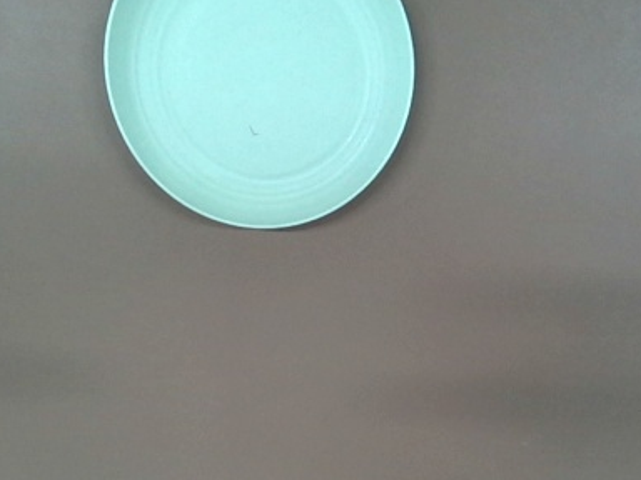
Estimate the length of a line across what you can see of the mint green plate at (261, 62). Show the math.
True size ≈ 22.8 cm
Opposite edges: (107, 80), (413, 80)
Size in pixels = 413 - 107 = 306 px
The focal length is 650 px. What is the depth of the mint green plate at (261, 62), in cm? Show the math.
Distance = focal length × true size / size in pixels = 650 × 22.8 / 306 = 48.4 cm
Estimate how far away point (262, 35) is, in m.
0.48
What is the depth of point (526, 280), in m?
0.55
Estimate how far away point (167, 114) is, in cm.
49.6
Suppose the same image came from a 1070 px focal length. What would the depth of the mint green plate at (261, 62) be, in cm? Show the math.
Distance = focal length × true size / size in pixels = 1070 × 22.8 / 306 = 79.7 cm
